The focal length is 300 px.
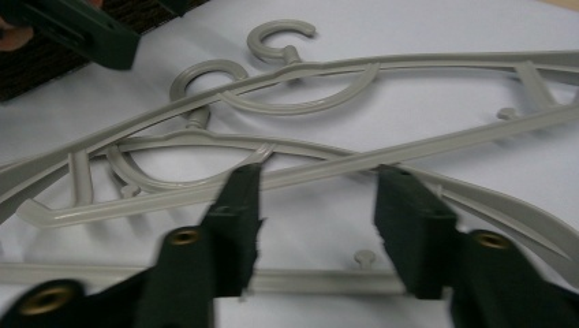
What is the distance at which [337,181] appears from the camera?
184 millimetres

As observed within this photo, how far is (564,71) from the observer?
20.0 centimetres

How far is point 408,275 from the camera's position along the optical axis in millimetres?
77

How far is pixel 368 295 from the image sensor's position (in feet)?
0.479

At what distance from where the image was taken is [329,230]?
0.167 metres

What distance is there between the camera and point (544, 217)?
134 millimetres

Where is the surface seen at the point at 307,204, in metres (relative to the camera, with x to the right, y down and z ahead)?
(0.012, 0.024, 0.177)

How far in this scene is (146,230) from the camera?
181 millimetres

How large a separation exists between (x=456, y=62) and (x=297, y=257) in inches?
7.15

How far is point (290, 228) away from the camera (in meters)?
0.170

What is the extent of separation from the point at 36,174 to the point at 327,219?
17.8 centimetres

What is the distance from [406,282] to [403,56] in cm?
18.8

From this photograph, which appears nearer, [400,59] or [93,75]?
[400,59]

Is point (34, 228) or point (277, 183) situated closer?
point (277, 183)

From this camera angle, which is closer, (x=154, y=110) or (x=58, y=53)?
(x=154, y=110)

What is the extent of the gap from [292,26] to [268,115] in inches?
4.32

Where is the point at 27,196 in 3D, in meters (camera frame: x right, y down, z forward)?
(-0.159, 0.019, 0.180)

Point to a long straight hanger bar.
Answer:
[410, 155]
